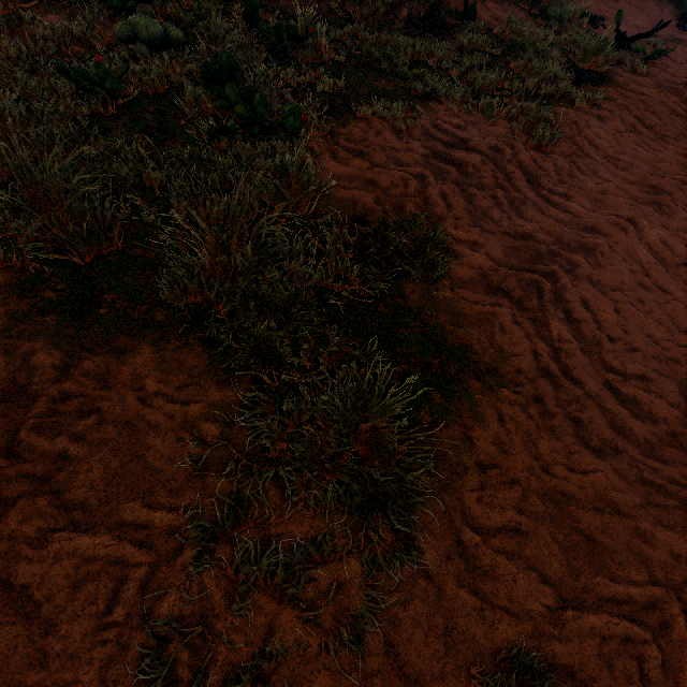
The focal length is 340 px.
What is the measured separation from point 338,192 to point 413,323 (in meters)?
1.35

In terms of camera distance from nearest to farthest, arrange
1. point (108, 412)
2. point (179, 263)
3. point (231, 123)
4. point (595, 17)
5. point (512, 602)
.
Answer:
point (512, 602), point (108, 412), point (179, 263), point (231, 123), point (595, 17)

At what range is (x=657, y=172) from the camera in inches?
151

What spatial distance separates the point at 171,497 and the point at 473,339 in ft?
5.84

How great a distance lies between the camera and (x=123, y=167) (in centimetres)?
235

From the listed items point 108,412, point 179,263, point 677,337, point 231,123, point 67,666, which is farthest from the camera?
point 231,123

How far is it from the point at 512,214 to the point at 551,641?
285 centimetres

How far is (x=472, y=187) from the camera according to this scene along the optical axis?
3.10m

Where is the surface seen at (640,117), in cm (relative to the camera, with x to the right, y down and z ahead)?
(403, -307, 466)

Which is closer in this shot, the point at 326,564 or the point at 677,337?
the point at 326,564

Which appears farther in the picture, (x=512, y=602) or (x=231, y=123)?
(x=231, y=123)

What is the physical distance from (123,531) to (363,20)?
6710 mm

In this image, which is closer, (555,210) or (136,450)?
(136,450)

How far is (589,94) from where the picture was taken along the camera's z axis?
15.6ft

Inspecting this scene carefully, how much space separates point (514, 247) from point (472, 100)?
254 cm

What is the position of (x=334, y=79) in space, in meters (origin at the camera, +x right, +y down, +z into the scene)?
(-0.10, -3.02, 3.93)

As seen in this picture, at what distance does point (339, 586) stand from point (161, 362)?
51.1 inches

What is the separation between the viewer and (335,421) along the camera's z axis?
1.61 meters

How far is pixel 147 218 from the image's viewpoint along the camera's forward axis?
2.23 m

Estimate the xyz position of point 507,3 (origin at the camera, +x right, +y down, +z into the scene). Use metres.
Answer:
(3.19, -6.62, 6.69)

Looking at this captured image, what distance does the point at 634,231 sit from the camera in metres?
3.05

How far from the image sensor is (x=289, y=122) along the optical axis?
2857mm

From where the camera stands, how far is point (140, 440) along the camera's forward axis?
1.53 metres
